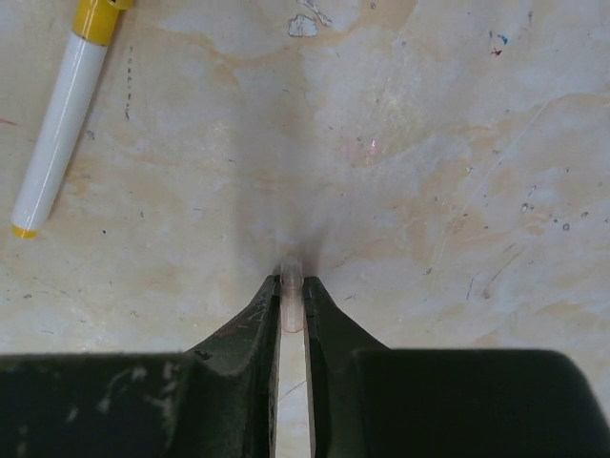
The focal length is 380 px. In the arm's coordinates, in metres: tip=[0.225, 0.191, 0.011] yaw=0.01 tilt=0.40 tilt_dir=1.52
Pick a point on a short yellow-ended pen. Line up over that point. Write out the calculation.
Short yellow-ended pen: at (96, 16)
Spot straight below the gripper: (295, 282)
Offset right in the picture ≈ -0.051 m
Offset up in the picture ≈ 0.091 m
Picture right, in the arm's axes = (cos(yaw), sin(yaw)) = (cos(0.01), sin(0.01)) = (1.000, 0.010)
Picture up, in the arm's axes = (-sin(yaw), cos(yaw)) = (-0.010, 1.000)
Move = offset right × picture right + offset up × picture up = -0.051 × (1.000, 0.010) + 0.091 × (-0.010, 1.000) = (-0.052, 0.090) m
Goal = tip + move = (0.225, 0.191) + (-0.052, 0.090) = (0.173, 0.281) m
Length of the move = √((-0.052)² + 0.090²) = 0.104 m
Lined up to begin with (within 0.02 m)? 0.104 ≥ 0.02, so no
